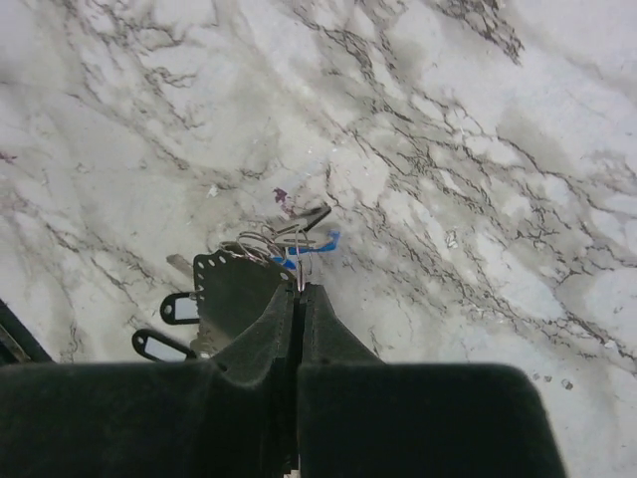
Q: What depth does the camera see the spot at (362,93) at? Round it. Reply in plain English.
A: Approximately 25 cm.
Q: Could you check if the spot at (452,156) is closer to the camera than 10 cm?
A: No
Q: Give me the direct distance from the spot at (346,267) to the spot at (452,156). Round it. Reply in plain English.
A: The distance is about 10 cm.
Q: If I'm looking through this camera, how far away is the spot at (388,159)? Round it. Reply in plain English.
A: About 25 cm from the camera.
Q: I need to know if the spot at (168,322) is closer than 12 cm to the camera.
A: No
